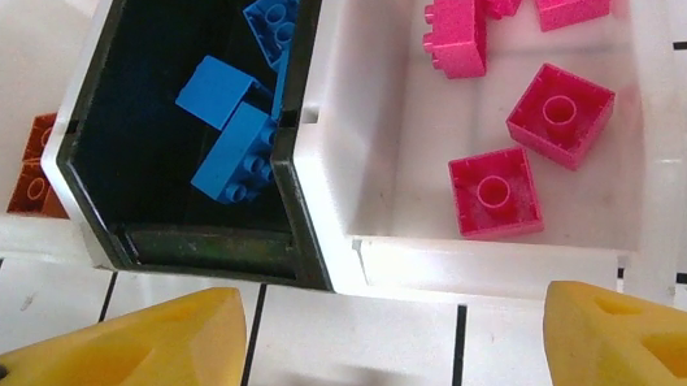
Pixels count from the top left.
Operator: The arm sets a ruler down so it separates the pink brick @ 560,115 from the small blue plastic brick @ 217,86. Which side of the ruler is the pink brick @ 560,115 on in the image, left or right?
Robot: right
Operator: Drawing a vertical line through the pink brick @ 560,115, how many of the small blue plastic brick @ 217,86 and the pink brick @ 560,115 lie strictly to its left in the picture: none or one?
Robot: one
